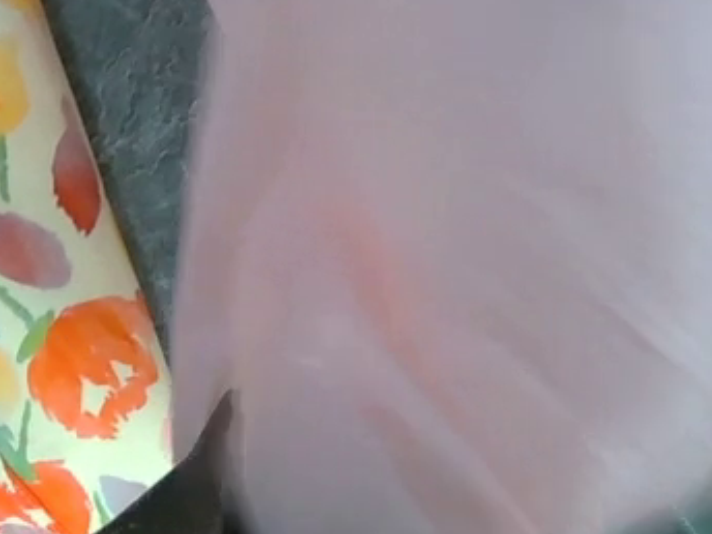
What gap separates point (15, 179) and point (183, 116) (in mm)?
60

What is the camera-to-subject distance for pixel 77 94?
10.15 inches

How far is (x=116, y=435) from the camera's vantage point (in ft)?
0.804

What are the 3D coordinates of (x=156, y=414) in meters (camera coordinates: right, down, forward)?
(-0.063, 0.047, 0.249)

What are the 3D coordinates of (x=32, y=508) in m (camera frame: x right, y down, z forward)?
(-0.102, 0.076, 0.242)

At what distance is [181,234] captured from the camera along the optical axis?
26.8 cm

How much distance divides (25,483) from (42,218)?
0.083 m

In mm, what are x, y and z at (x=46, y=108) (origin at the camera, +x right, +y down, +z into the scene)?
(-90, -46, 230)

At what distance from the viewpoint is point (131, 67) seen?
259 mm

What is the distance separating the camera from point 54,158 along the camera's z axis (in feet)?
0.756

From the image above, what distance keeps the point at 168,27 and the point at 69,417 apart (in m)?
0.128

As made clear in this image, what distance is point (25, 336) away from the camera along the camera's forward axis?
0.233 m

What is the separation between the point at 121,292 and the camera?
243mm

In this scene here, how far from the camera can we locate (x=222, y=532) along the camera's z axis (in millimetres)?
82

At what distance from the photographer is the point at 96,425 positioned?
243 millimetres

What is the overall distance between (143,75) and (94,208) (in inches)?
1.96
